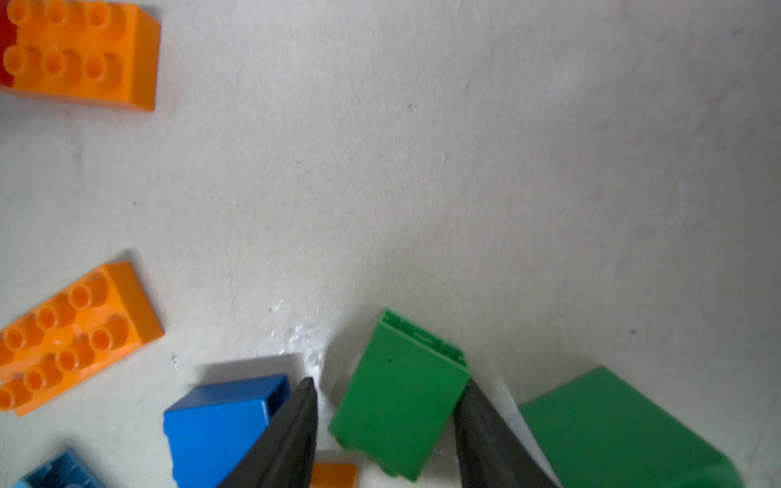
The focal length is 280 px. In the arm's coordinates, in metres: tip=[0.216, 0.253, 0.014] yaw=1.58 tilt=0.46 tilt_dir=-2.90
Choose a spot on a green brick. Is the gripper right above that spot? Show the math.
Green brick: at (401, 413)
Spot straight below the gripper: (387, 398)
Offset right in the picture ≈ 0.005 m
Offset up in the picture ≈ 0.002 m
Picture right, in the arm's axes = (cos(yaw), sin(yaw)) = (cos(1.58), sin(1.58)) = (-0.009, 1.000)
Picture up, in the arm's axes = (-sin(yaw), cos(yaw)) = (-1.000, -0.009)
Move = offset right · picture right + offset up · picture up = 0.005 · (-0.009, 1.000) + 0.002 · (-1.000, -0.009) = (-0.002, 0.005) m
Target = tip + move = (0.216, 0.253) + (-0.002, 0.005) = (0.214, 0.258) m
Distance to move = √((-0.002)² + 0.005²) = 0.005 m
Lined up (within 0.02 m)? 0.005 < 0.02, so yes
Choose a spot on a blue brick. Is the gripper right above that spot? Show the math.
Blue brick: at (219, 423)
Spot straight below the gripper: (387, 398)
Offset right in the picture ≈ -0.056 m
Offset up in the picture ≈ -0.006 m
Picture right, in the arm's axes = (cos(yaw), sin(yaw)) = (cos(1.58), sin(1.58)) = (-0.009, 1.000)
Picture up, in the arm's axes = (-sin(yaw), cos(yaw)) = (-1.000, -0.009)
Move = offset right · picture right + offset up · picture up = -0.056 · (-0.009, 1.000) + (-0.006) · (-1.000, -0.009) = (0.007, -0.056) m
Target = tip + move = (0.216, 0.253) + (0.007, -0.056) = (0.223, 0.197) m
Distance to move = √(0.007² + (-0.056)²) = 0.056 m
Lined up (within 0.02 m)? 0.056 ≥ 0.02, so no
